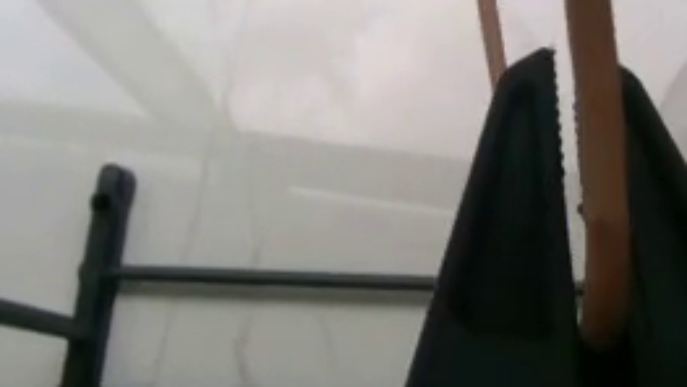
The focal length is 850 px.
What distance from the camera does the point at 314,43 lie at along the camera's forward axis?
3.062 feet

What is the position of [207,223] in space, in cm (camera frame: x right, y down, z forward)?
(-13.6, 2.8, 92.0)

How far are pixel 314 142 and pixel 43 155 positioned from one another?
0.285 m

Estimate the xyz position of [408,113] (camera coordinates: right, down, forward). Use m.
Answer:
(0.071, -0.086, 0.905)

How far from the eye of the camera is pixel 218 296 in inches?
36.18

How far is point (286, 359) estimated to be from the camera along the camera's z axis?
895mm

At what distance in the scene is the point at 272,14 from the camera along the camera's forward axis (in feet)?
3.106

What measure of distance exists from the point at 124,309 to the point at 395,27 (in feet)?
1.337

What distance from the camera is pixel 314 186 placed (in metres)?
0.908

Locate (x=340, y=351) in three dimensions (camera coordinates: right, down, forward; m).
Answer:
(0.001, 0.157, 0.885)

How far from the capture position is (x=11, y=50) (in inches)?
38.56

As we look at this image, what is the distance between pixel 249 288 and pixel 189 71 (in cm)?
24.2

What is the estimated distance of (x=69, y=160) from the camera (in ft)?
3.112

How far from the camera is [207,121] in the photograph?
93.5 centimetres

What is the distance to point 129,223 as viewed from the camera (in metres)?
0.936

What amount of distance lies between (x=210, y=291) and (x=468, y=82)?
34.6 cm
